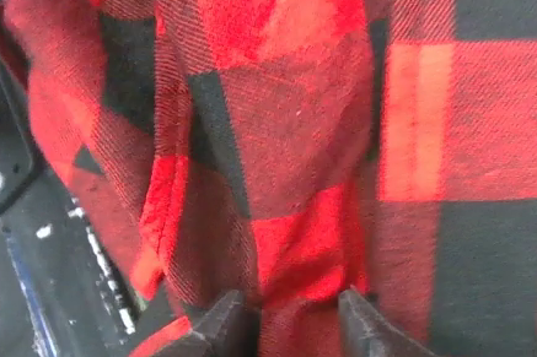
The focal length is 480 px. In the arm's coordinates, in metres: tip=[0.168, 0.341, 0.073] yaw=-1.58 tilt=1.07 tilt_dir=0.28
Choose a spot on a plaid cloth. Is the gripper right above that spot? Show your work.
Plaid cloth: pixel (296, 317)
Spot straight below the gripper: (290, 299)
Offset right in the image: about 0.008 m
Offset up in the image: about -0.005 m
Image right, in the arm's axes = (cos(yaw), sin(yaw)) = (cos(-1.58), sin(-1.58)) = (-0.009, -1.000)
Image up, in the arm's axes = (-sin(yaw), cos(yaw)) = (1.000, -0.009)
Move = offset right * image right + offset up * image up = 0.008 * (-0.009, -1.000) + (-0.005) * (1.000, -0.009) = (-0.005, -0.008) m
Goal = tip + move = (0.168, 0.341) + (-0.005, -0.008) = (0.163, 0.333) m
Length of the move = sqrt((-0.005)^2 + (-0.008)^2) = 0.009 m
Lined up (within 0.02 m)? 0.009 < 0.02, so yes
